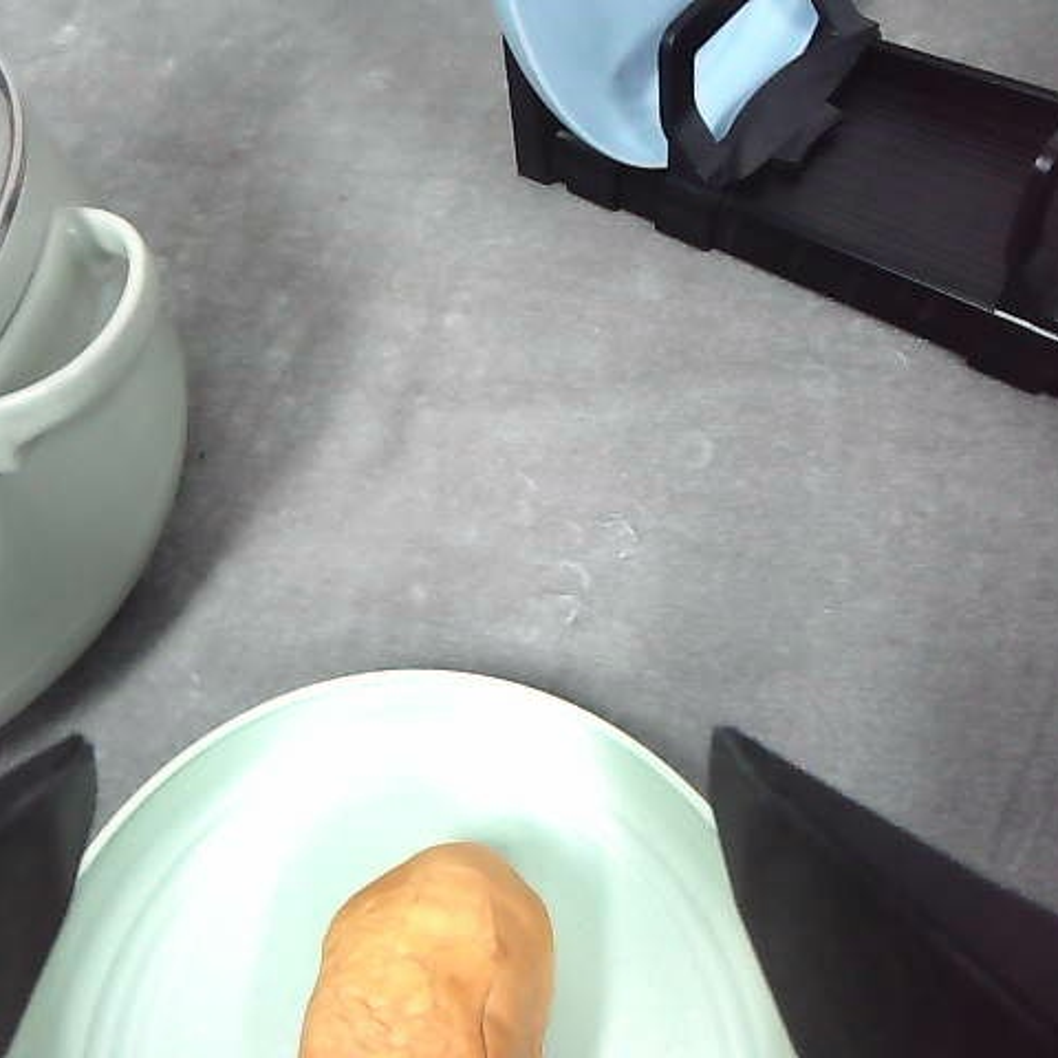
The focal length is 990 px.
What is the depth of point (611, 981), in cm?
25.4
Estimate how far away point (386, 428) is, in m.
0.37
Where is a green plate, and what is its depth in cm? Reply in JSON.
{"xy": [219, 884], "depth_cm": 28.4}
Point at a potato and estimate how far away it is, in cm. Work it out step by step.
Location: (428, 966)
Endpoints: (322, 948), (554, 948)
Size in the image = 554 − 322 = 232 px
True size ≈ 5.4 cm
Distance from the camera = focal length × true size / size in the image = 990 × 5.4 / 232 = 23.0 cm
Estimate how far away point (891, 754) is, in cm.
27.4
